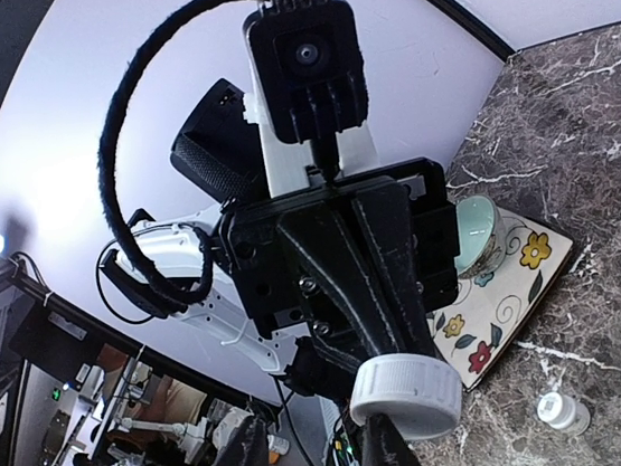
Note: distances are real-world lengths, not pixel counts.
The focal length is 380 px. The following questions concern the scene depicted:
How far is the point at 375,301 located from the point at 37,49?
35.44 inches

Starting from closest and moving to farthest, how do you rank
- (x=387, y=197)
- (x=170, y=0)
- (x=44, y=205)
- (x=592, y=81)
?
(x=387, y=197)
(x=592, y=81)
(x=170, y=0)
(x=44, y=205)

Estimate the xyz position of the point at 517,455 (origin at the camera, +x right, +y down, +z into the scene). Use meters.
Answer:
(0.198, 0.213, 0.287)

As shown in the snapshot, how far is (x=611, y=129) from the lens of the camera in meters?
0.363

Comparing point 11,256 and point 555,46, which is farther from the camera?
point 11,256

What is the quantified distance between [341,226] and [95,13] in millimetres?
816

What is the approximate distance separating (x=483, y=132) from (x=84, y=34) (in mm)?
838

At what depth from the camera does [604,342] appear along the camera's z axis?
26.8 cm

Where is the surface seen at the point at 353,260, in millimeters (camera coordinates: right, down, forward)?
(13, 9, 120)

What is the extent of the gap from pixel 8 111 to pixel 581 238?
41.21 inches

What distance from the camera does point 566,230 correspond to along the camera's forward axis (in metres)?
0.379

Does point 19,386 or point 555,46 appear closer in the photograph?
point 555,46

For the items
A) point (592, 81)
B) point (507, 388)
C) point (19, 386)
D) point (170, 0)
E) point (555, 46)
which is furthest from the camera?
point (19, 386)

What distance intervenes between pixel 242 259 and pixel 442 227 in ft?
0.294

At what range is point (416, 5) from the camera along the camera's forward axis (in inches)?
28.37

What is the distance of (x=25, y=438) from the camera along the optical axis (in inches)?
147.92

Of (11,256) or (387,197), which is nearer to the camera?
(387,197)

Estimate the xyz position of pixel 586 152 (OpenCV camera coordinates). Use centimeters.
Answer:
(35.0, -10.3, 39.3)

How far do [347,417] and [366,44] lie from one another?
714mm

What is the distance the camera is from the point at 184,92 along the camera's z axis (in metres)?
0.693

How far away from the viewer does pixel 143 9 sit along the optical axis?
0.643 meters

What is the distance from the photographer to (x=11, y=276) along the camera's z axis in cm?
69.2

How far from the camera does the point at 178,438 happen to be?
1246 millimetres
